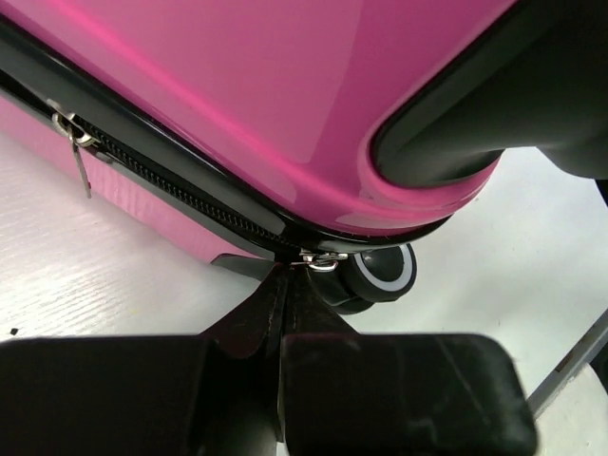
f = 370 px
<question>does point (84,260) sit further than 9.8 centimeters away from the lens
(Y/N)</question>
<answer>Y</answer>
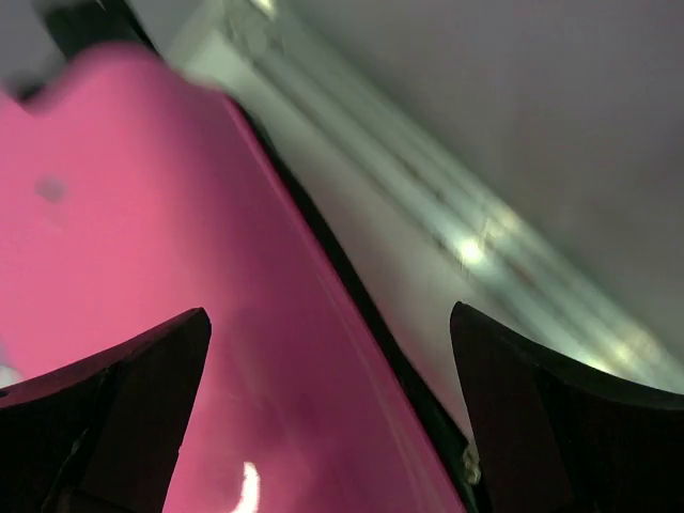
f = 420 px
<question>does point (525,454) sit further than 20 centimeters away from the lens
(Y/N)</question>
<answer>N</answer>
